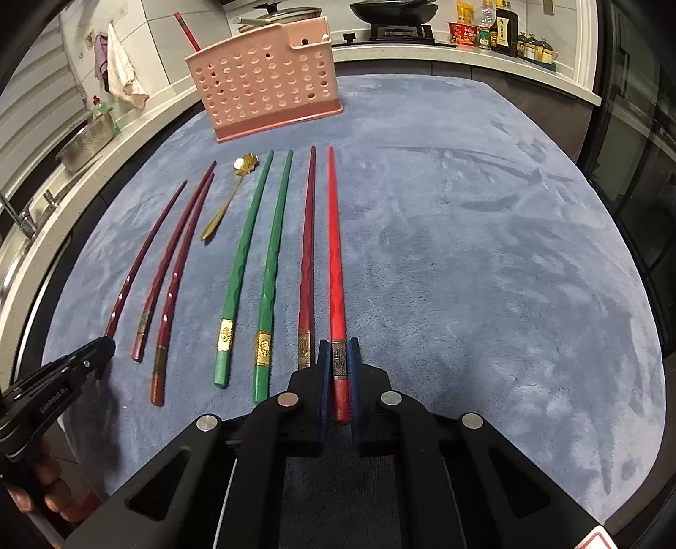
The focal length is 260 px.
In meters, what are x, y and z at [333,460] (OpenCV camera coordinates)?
(-0.003, 0.081, 0.101)

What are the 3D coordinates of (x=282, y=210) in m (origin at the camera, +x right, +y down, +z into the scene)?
(-0.045, -0.058, 0.196)

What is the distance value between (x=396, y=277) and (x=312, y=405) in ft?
0.308

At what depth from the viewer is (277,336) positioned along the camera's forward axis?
0.461 feet

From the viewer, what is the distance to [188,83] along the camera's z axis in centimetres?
60.5

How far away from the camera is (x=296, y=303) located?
0.150 m

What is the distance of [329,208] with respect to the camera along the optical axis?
187mm

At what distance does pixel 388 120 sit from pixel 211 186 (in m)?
0.217

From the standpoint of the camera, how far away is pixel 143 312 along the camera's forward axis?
16.1 cm

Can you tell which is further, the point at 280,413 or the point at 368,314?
the point at 368,314

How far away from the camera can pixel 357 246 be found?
0.166m

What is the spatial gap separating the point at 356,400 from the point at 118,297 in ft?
0.773

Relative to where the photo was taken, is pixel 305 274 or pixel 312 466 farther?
pixel 305 274

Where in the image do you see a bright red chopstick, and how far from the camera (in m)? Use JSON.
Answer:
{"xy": [335, 253], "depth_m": 0.162}

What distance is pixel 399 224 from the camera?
17.1 centimetres

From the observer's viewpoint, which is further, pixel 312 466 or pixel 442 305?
pixel 442 305

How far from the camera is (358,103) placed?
1.020ft

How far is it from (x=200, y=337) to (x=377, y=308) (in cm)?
11.0
